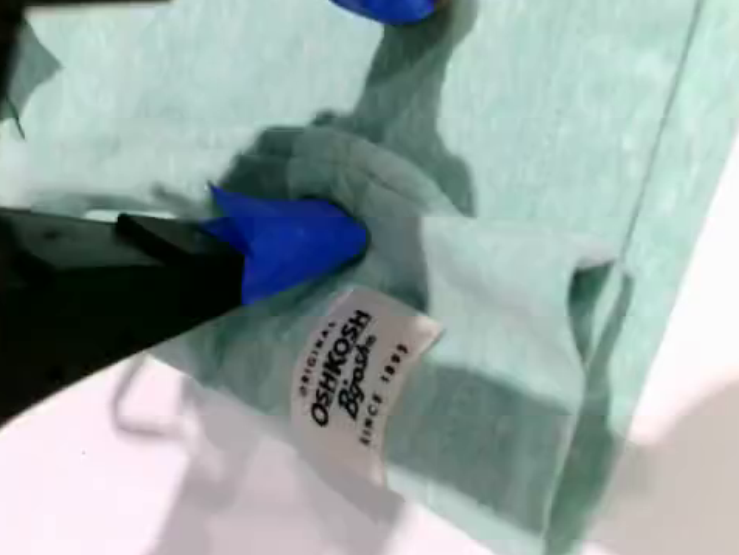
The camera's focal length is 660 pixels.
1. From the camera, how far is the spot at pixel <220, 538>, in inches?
Depth: 5.4 inches.
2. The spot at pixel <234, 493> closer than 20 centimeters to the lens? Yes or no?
Yes.
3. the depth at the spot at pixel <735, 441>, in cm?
8.0 centimeters or so.
